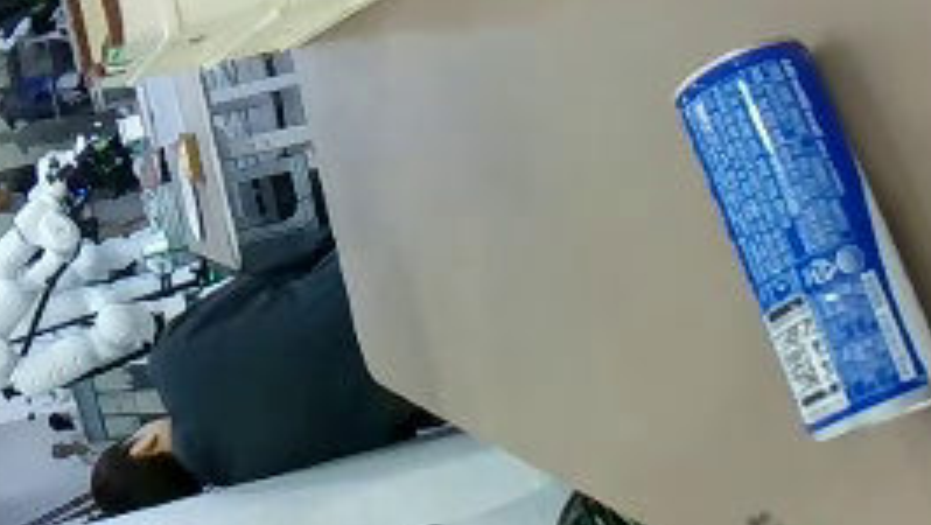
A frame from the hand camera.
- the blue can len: 5.2 inches.
